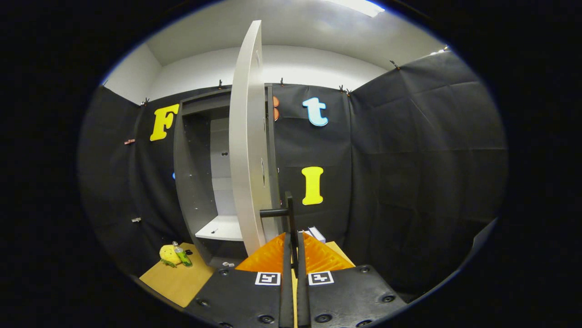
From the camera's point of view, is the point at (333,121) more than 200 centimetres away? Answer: No
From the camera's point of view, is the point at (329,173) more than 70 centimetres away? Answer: Yes
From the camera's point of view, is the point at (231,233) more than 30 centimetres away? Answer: Yes
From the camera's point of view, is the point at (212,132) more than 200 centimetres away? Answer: No
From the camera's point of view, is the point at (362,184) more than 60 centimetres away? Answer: Yes
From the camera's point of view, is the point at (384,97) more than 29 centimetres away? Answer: Yes
